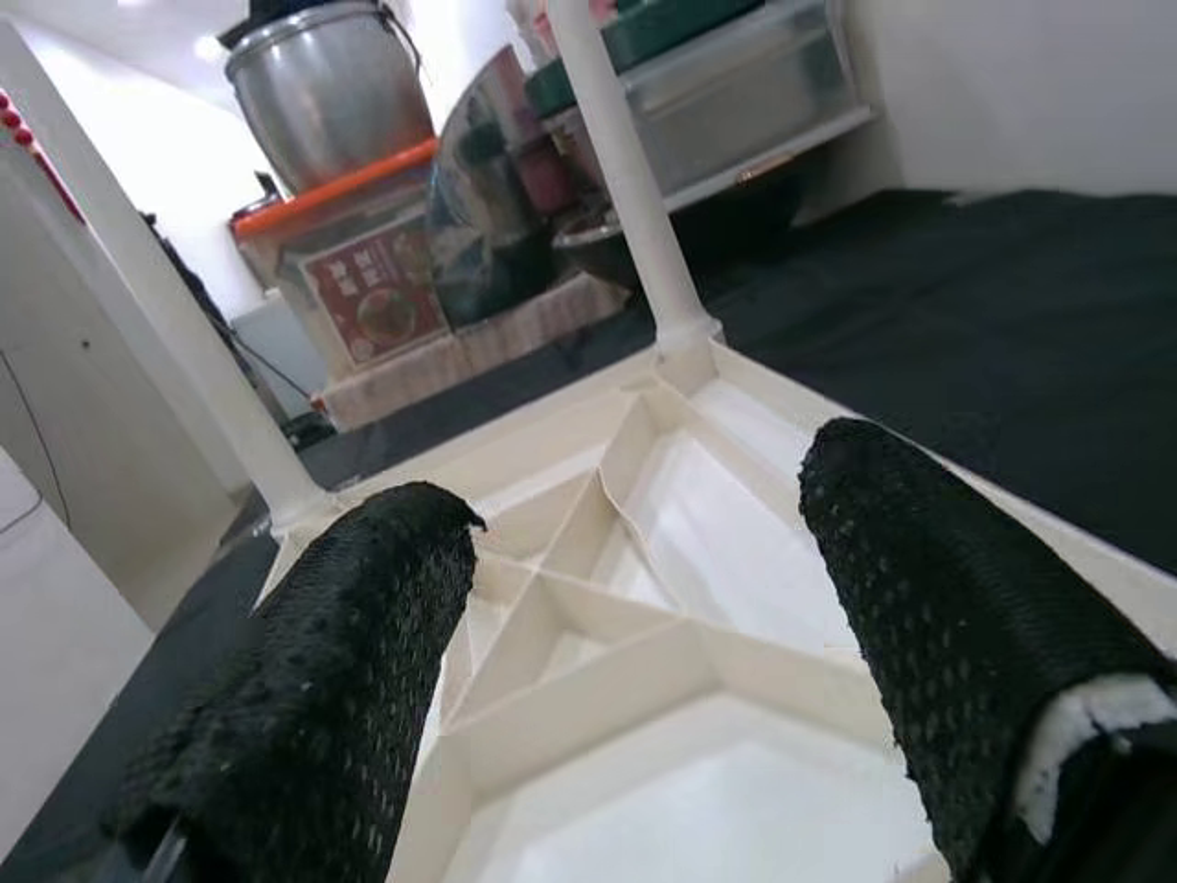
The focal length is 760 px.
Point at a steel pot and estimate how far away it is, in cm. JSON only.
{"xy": [324, 78], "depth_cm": 111.0}
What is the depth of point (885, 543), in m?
0.08
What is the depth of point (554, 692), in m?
0.27
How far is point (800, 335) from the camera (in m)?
0.59
